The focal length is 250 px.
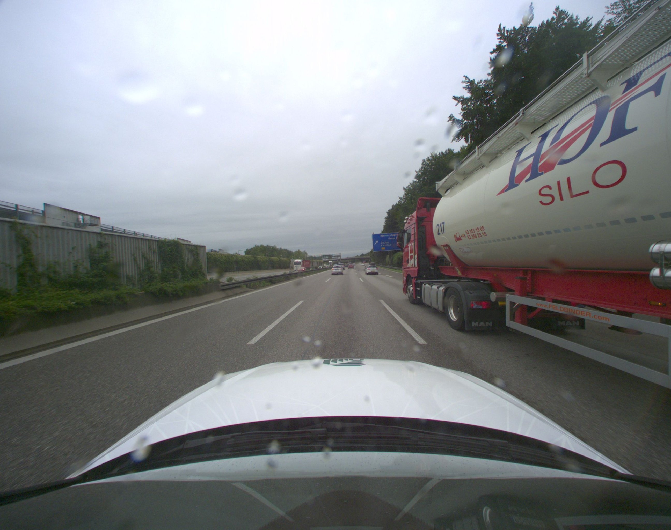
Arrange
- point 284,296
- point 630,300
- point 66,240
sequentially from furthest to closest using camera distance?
point 284,296, point 66,240, point 630,300

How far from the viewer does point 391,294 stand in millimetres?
12700

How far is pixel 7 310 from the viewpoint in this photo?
4.60 metres

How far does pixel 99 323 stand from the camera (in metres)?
6.19

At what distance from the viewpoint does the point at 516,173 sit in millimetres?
3667

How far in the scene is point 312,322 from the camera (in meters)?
6.68

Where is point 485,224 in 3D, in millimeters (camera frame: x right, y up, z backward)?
(2620, 697, -4524)

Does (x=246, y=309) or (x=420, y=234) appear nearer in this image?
(x=420, y=234)

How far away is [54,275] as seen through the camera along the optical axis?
20.5ft

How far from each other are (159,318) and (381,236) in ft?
224

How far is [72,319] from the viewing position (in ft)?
18.6

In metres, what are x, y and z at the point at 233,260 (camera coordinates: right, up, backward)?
(-24.91, 0.73, -58.78)

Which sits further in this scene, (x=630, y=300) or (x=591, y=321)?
(x=591, y=321)

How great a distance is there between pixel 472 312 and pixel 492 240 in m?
1.56

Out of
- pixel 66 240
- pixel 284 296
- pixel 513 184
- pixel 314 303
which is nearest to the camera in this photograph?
pixel 513 184

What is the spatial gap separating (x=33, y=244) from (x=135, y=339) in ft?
11.2

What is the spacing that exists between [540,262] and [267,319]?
6.46m

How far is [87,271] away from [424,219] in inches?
389

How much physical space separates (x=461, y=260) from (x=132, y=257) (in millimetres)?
10606

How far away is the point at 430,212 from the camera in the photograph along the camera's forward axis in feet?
26.5

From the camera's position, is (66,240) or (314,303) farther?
(314,303)

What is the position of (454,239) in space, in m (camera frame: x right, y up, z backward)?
(2.67, 0.56, -5.85)

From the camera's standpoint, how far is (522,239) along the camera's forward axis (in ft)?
12.5
